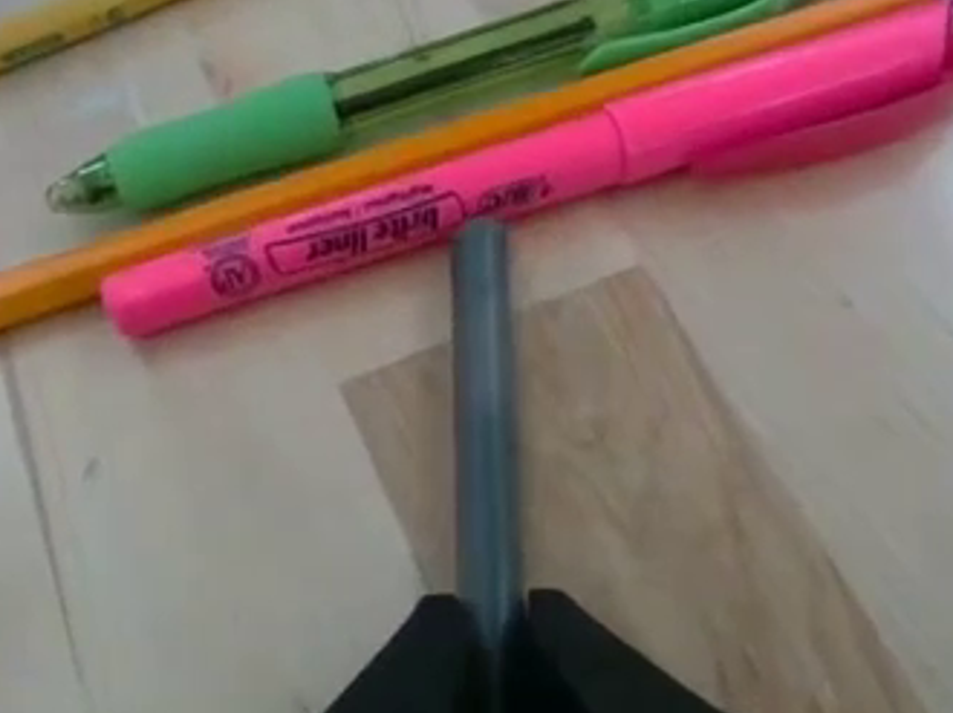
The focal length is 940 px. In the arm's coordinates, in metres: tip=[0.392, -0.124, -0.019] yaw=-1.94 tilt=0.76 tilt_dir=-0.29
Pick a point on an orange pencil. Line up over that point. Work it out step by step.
Orange pencil: pixel (414, 142)
Spot straight below the gripper: (506, 646)
Gap right in the picture ≈ -0.008 m
Gap up in the picture ≈ 0.052 m
Picture right, in the arm's axes = (cos(yaw), sin(yaw)) = (cos(-1.94), sin(-1.94)) = (-0.361, -0.933)
Picture up, in the arm's axes = (-sin(yaw), cos(yaw)) = (0.933, -0.361)
Move = gap right × picture right + gap up × picture up = -0.008 × (-0.361, -0.933) + 0.052 × (0.933, -0.361) = (0.051, -0.011) m
New position = tip + move = (0.392, -0.124) + (0.051, -0.011) = (0.443, -0.135) m
Length of the move = √(0.051² + (-0.011)²) = 0.052 m
Lined up before the move (within 0.02 m)? 0.052 ≥ 0.02, so no
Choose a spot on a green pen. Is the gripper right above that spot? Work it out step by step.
Green pen: pixel (443, 76)
Spot straight below the gripper: (506, 646)
Gap right in the picture ≈ -0.005 m
Gap up in the picture ≈ 0.063 m
Picture right, in the arm's axes = (cos(yaw), sin(yaw)) = (cos(-1.94), sin(-1.94)) = (-0.361, -0.933)
Picture up, in the arm's axes = (-sin(yaw), cos(yaw)) = (0.933, -0.361)
Move = gap right × picture right + gap up × picture up = -0.005 × (-0.361, -0.933) + 0.063 × (0.933, -0.361) = (0.061, -0.018) m
New position = tip + move = (0.392, -0.124) + (0.061, -0.018) = (0.453, -0.142) m
Length of the move = √(0.061² + (-0.018)²) = 0.064 m
Lined up (within 0.02 m)? 0.064 ≥ 0.02, so no
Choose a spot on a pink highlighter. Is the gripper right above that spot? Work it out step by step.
Pink highlighter: pixel (558, 168)
Spot straight below the gripper: (506, 646)
Gap right in the picture ≈ 0.008 m
Gap up in the picture ≈ 0.046 m
Picture right, in the arm's axes = (cos(yaw), sin(yaw)) = (cos(-1.94), sin(-1.94)) = (-0.361, -0.933)
Picture up, in the arm's axes = (-sin(yaw), cos(yaw)) = (0.933, -0.361)
Move = gap right × picture right + gap up × picture up = 0.008 × (-0.361, -0.933) + 0.046 × (0.933, -0.361) = (0.040, -0.024) m
New position = tip + move = (0.392, -0.124) + (0.040, -0.024) = (0.432, -0.148) m
Length of the move = √(0.040² + (-0.024)²) = 0.047 m
Lined up (within 0.02 m)? 0.047 ≥ 0.02, so no
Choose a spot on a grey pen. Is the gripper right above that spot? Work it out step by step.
Grey pen: pixel (483, 414)
Spot straight below the gripper: (506, 646)
Gap right in the picture ≈ -0.002 m
Gap up in the picture ≈ 0.019 m
Picture right, in the arm's axes = (cos(yaw), sin(yaw)) = (cos(-1.94), sin(-1.94)) = (-0.361, -0.933)
Picture up, in the arm's axes = (-sin(yaw), cos(yaw)) = (0.933, -0.361)
Move = gap right × picture right + gap up × picture up = -0.002 × (-0.361, -0.933) + 0.019 × (0.933, -0.361) = (0.018, -0.005) m
New position = tip + move = (0.392, -0.124) + (0.018, -0.005) = (0.410, -0.129) m
Length of the move = √(0.018² + (-0.005)²) = 0.019 m
Lined up (within 0.02 m)? 0.019 < 0.02, so yes
